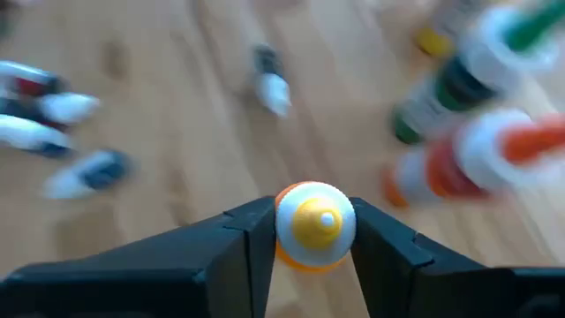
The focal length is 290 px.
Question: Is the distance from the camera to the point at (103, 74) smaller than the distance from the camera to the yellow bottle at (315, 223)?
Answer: No.

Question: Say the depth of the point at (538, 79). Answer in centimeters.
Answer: 21.4 cm.

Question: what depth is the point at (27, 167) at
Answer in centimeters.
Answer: 19.2 cm.

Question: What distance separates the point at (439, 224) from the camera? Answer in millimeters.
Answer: 189 mm.

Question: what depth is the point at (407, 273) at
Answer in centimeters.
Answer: 6.2 cm.

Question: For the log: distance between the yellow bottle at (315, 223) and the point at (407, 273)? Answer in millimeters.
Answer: 31 mm.

